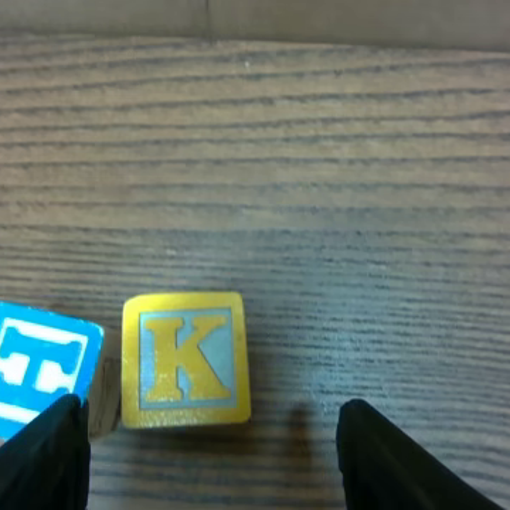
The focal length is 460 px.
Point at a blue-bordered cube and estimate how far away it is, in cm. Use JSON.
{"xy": [34, 363], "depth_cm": 10.9}
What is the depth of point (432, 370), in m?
0.134
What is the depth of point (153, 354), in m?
0.110
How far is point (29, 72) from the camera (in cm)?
17.1
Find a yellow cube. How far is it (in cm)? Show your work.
Position in the image: (184, 374)
Endpoints: (181, 294), (187, 424)
Span in the image = √((187 - 181)² + (424 - 294)²) = 130 px
Real span ≈ 3.0 cm
Distance from the camera = focal length × real span / span in the image = 460 × 3.0 / 130 = 10.6 cm
